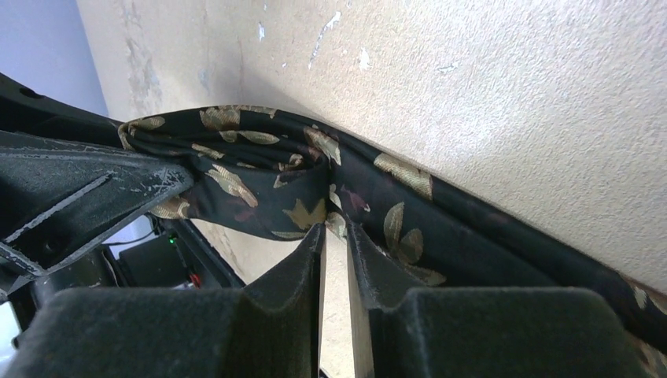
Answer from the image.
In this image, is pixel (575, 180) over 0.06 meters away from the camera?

Yep.

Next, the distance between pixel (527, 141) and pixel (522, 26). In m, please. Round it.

Around 0.03 meters, point to point.

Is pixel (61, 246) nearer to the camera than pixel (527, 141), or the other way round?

pixel (527, 141)

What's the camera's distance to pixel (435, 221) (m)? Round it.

Looks like 0.12 meters.

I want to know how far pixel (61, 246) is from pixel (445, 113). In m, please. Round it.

Close to 0.18 meters.

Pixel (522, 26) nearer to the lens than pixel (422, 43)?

Yep.

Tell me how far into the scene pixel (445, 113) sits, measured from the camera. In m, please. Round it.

Somewhere near 0.12 meters.

